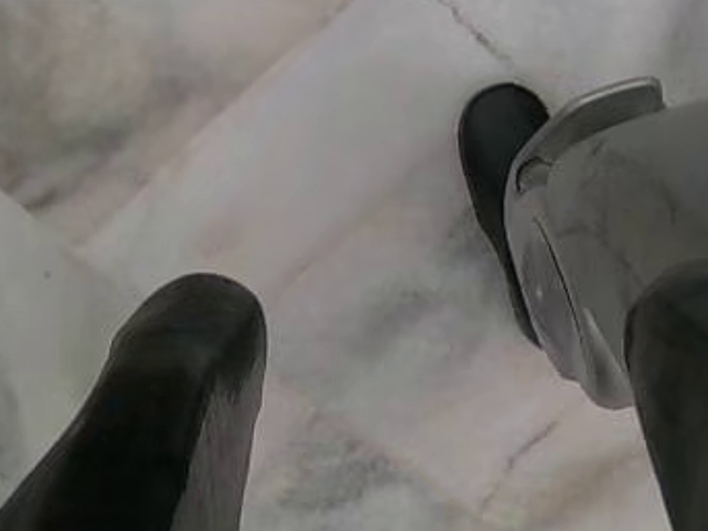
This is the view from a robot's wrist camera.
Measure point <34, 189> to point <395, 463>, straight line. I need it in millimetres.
338 millimetres
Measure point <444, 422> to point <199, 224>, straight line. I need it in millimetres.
235 millimetres
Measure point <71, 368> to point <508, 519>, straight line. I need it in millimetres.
357 millimetres
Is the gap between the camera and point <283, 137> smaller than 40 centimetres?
no
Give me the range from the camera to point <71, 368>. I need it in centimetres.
64.9 centimetres
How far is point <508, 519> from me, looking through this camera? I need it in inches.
25.3 inches
